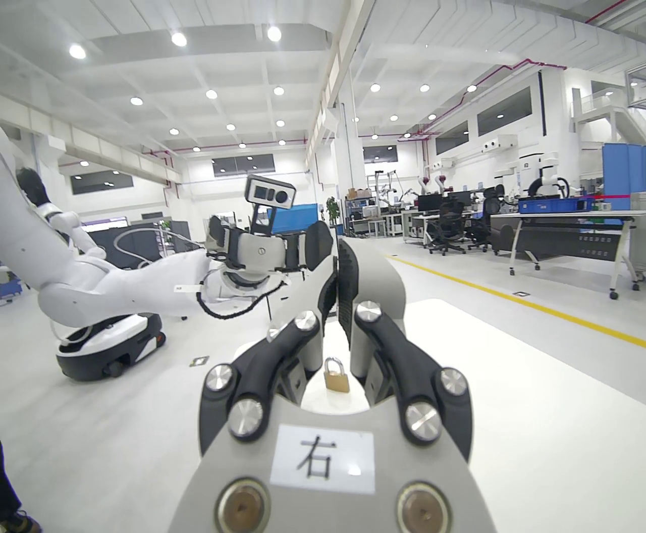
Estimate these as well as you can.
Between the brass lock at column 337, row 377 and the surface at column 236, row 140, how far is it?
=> About 7.64 m
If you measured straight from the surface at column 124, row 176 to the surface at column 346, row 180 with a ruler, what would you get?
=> About 5.91 m
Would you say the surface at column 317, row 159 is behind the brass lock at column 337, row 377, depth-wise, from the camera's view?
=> Yes
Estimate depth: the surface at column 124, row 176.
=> About 6.11 m
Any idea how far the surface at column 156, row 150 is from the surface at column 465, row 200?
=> About 7.78 m
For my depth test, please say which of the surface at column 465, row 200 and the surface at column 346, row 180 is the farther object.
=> The surface at column 346, row 180
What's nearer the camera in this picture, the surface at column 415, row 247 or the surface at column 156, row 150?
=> The surface at column 415, row 247
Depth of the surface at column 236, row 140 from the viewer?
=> About 6.77 m
